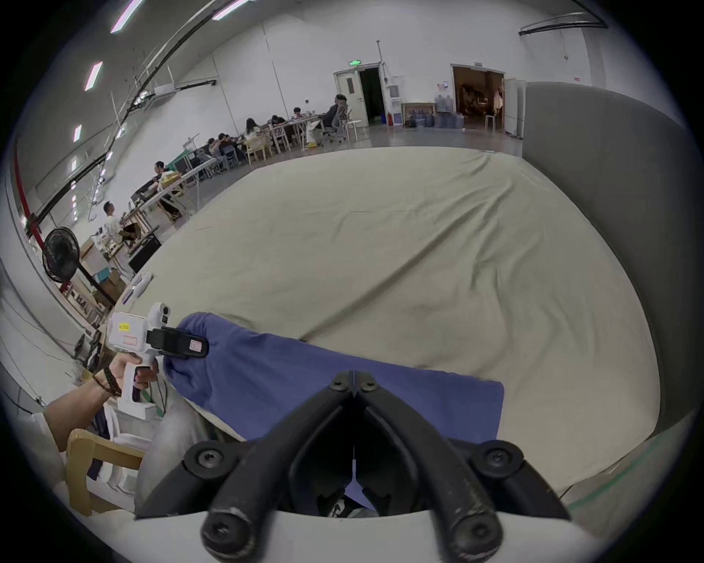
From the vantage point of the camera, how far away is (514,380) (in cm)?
21.4

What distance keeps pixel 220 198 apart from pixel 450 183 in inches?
50.80

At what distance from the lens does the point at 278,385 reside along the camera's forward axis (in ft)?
0.85

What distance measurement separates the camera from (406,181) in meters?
0.68

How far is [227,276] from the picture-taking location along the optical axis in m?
0.49

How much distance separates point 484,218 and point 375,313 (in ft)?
1.31

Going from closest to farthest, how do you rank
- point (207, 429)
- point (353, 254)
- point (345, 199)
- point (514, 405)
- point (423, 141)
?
point (514, 405)
point (207, 429)
point (353, 254)
point (345, 199)
point (423, 141)

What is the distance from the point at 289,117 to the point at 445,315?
804.6 cm

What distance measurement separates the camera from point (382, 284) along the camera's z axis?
377 mm

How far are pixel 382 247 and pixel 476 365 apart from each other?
0.986 ft

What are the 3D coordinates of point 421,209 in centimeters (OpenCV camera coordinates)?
(19.2, -19.9, 53.2)

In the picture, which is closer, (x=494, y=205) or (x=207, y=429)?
(x=207, y=429)

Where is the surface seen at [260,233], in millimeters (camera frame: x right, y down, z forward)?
(-288, -152, 608)

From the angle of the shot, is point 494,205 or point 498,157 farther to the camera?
point 498,157

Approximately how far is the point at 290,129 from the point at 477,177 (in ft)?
19.03

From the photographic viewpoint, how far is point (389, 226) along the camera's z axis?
500mm

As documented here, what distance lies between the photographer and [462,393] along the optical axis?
19.9cm

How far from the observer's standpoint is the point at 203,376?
27.6 centimetres

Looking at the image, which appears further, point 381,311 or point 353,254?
point 353,254

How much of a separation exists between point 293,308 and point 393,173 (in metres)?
0.67

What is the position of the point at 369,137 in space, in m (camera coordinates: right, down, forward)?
(0.405, -3.438, 4.190)

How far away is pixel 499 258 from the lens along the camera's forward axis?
367mm

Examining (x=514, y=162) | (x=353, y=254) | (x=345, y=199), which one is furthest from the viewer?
(x=514, y=162)
